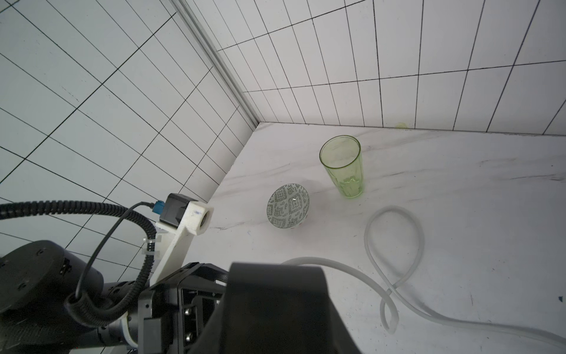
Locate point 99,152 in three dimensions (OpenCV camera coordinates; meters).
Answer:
(-0.458, -0.060, 0.514)

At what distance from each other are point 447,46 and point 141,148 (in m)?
0.760

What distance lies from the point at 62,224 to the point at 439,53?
909 millimetres

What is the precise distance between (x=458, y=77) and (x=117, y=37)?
78.7 centimetres

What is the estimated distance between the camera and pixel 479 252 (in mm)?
336

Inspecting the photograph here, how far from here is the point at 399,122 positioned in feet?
1.764

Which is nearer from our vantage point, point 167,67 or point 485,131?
point 485,131

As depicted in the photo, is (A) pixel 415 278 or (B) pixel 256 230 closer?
(A) pixel 415 278

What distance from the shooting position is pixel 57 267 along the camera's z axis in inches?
6.33

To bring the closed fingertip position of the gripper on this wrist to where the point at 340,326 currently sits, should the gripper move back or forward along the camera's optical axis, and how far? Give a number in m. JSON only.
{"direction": "back", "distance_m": 0.027}

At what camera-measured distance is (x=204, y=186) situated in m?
0.758

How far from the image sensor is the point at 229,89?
76.7 cm

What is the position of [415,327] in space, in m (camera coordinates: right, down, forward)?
(0.231, 0.230, 0.325)

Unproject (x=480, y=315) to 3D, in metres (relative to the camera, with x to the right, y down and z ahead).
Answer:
(0.312, 0.196, 0.300)

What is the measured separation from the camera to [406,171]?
46.7 centimetres

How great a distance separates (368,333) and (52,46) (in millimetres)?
701

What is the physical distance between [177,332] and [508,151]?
2.036ft

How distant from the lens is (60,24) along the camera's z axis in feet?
1.409

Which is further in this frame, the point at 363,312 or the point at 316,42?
the point at 316,42

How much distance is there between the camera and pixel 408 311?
339 millimetres

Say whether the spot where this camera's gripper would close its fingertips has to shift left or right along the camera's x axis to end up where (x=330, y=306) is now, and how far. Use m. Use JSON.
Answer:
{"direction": "right", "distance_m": 0.020}

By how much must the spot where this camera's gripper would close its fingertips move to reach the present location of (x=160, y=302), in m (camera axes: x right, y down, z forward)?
(-0.102, 0.052, 0.078)

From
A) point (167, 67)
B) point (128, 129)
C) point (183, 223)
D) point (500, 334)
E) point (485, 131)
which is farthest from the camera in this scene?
point (167, 67)

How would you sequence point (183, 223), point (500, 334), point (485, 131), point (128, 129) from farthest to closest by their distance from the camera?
point (128, 129), point (485, 131), point (500, 334), point (183, 223)

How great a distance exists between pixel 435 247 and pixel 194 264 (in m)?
0.417

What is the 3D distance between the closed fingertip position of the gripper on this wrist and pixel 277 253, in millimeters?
434

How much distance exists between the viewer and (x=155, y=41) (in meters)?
0.564
